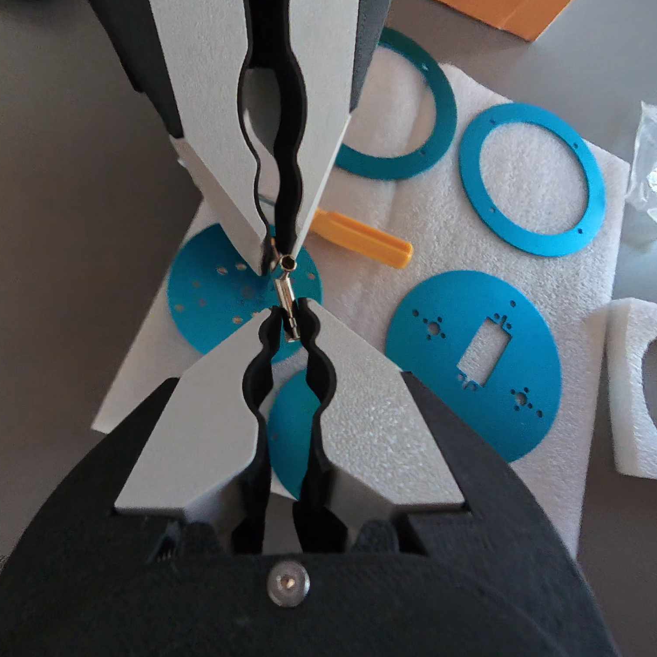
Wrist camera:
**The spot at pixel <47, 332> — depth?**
6.4in.

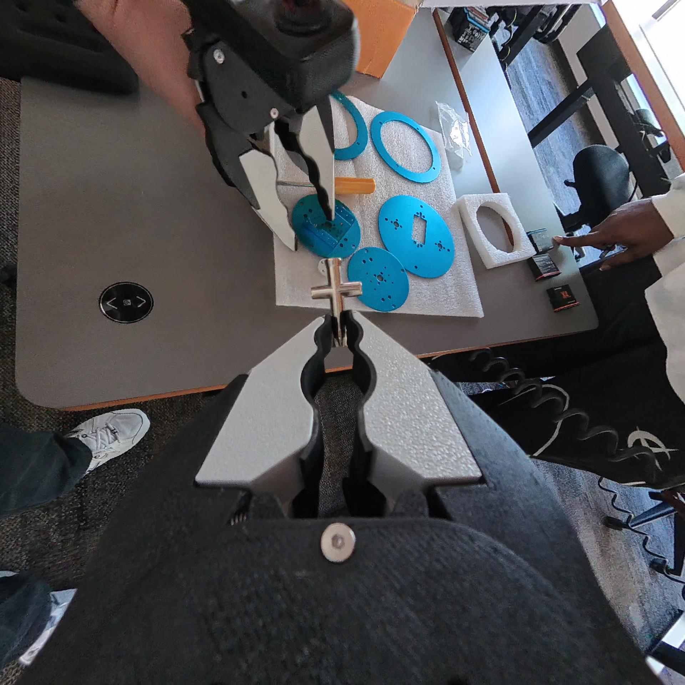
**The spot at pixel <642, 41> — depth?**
37.8in.

